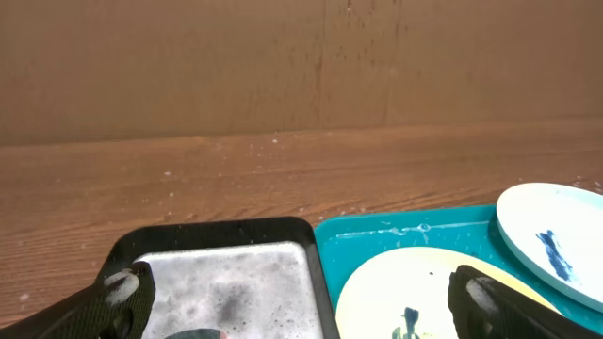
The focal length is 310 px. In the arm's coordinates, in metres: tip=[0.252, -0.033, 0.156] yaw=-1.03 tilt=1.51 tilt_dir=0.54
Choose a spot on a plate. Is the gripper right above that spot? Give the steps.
Plate: pixel (549, 213)
Spot straight below the gripper: below the picture
Offset right in the picture ≈ 0.310 m
Offset up in the picture ≈ 0.234 m
Picture right, in the arm's axes = (cos(yaw), sin(yaw)) = (cos(-1.03), sin(-1.03)) = (0.515, -0.857)
Picture up, in the arm's axes = (-sin(yaw), cos(yaw)) = (0.857, 0.515)
Move = offset right · picture right + offset up · picture up = 0.310 · (0.515, -0.857) + 0.234 · (0.857, 0.515) = (0.360, -0.145) m
Target = tip + move = (0.252, -0.033) + (0.360, -0.145) = (0.612, -0.178) m
Length of the move = √(0.360² + (-0.145)²) = 0.388 m
Lined up (within 0.02 m)? 0.388 ≥ 0.02, so no
